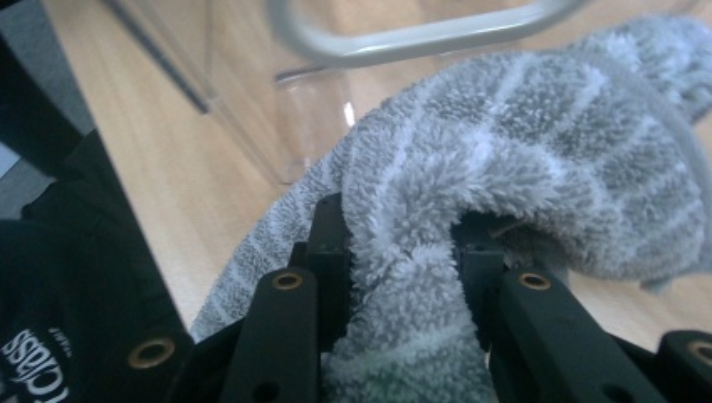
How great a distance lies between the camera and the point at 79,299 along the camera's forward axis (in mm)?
242

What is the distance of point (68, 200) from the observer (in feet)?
0.990

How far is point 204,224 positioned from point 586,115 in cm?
17.5

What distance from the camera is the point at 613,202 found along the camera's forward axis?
0.080 meters

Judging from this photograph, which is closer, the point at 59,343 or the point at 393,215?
the point at 393,215

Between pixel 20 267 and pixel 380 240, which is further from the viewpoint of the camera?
pixel 20 267

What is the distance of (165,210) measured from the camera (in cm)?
19.7

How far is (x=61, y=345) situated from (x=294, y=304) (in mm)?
247

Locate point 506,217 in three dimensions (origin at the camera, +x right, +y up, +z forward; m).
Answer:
(0.034, -0.004, 0.083)

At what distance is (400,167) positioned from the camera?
0.083m

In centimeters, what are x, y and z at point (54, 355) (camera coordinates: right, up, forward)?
(-18.3, -9.4, 22.1)

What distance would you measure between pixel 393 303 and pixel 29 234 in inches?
12.44

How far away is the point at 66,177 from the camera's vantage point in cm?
32.0

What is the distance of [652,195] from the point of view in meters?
0.080

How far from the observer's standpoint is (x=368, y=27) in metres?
0.226

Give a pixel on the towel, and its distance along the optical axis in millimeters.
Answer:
(513,158), 80 millimeters
